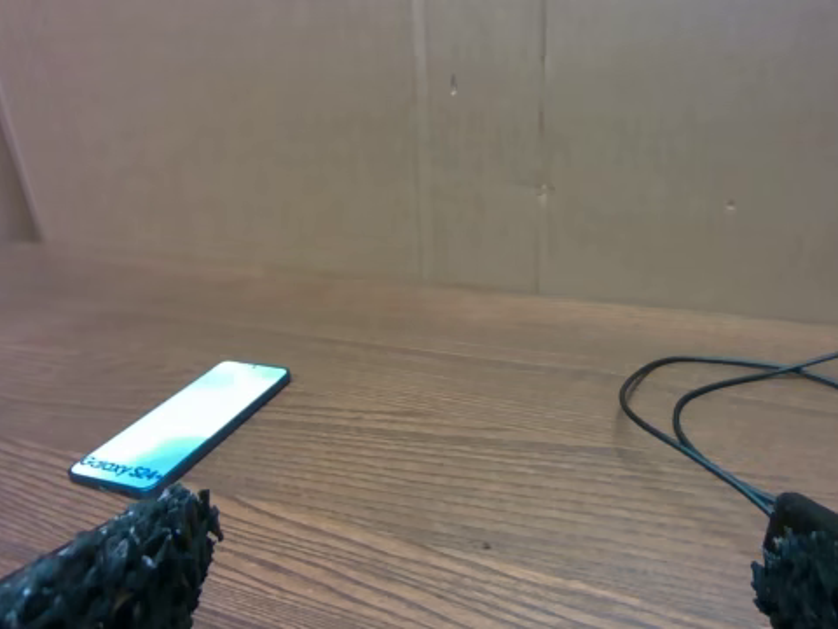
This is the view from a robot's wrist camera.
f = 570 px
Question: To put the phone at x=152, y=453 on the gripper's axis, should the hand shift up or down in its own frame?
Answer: It's down.

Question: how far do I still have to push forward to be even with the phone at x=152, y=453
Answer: Approximately 24.7 centimeters.

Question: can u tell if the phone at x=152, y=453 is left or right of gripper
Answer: Hmm, left.

